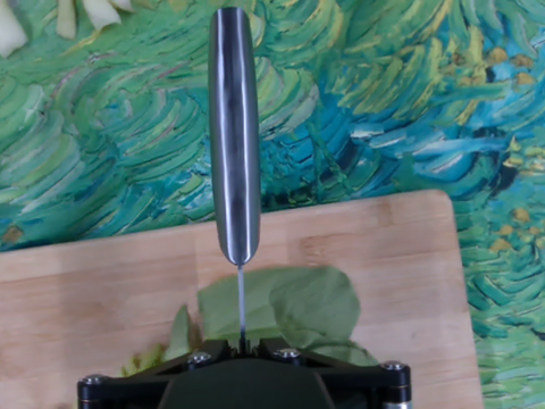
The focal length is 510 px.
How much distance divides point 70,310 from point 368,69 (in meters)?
0.23

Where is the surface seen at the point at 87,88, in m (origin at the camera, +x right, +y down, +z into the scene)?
(-0.119, -0.075, 0.254)

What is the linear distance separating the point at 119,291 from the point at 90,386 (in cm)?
14.6

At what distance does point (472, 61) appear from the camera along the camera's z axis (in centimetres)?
26.3

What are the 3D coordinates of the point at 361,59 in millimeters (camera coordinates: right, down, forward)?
(52, -87, 258)

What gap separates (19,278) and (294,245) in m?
0.16

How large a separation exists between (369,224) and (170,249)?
0.11m

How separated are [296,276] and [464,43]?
0.17 meters

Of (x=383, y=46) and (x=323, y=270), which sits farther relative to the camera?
(x=383, y=46)

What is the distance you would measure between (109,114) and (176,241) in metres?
0.09

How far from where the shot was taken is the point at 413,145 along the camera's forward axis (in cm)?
25.9

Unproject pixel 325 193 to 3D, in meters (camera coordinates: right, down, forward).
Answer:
(0.029, -0.007, 0.253)

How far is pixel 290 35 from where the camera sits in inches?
10.18

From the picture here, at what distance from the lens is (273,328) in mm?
228

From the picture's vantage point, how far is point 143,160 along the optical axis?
9.82 inches

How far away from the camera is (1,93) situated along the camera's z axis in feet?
0.82

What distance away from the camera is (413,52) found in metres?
0.26

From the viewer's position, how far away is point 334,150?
0.26 metres

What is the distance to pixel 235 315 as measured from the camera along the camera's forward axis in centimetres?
23.4

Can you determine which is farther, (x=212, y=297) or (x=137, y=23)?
(x=137, y=23)
